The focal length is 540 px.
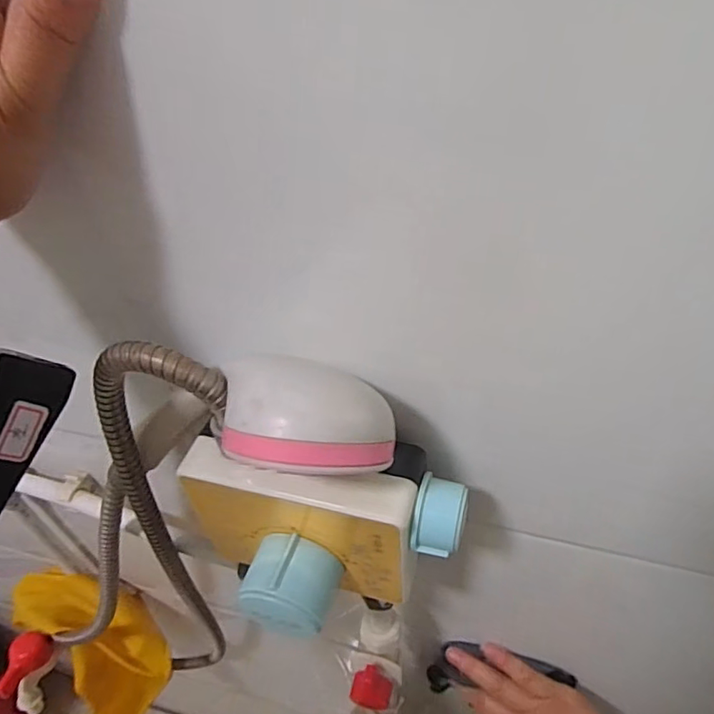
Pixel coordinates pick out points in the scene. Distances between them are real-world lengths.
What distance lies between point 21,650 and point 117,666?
0.097m

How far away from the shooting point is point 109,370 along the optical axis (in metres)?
0.256

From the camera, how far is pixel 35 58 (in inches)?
7.19

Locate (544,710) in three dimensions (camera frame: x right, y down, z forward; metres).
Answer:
(0.149, 0.281, 0.405)

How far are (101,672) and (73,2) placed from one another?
0.606 meters

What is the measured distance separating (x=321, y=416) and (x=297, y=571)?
93mm

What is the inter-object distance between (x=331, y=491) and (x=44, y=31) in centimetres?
20.1

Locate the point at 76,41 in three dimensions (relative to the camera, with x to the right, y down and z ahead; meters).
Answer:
(-0.091, -0.102, 0.187)

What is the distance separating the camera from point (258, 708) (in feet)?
3.805

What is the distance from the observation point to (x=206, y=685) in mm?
1176

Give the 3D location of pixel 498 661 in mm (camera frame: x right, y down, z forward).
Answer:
(117, 253, 427)

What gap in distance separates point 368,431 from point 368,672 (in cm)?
23.4

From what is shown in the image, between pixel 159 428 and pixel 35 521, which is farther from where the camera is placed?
pixel 35 521

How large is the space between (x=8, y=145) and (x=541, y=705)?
0.488 metres

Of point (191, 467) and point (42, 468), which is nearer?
point (191, 467)

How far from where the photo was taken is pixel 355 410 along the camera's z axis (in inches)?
9.34

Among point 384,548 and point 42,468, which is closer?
point 384,548

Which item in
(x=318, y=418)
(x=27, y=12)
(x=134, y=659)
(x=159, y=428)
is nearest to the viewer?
(x=27, y=12)

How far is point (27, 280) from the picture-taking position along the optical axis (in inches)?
11.52

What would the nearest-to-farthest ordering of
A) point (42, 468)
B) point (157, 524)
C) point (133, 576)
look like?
point (157, 524)
point (42, 468)
point (133, 576)

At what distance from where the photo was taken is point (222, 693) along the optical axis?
1172mm

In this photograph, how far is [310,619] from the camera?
10.52 inches

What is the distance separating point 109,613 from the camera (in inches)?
17.81
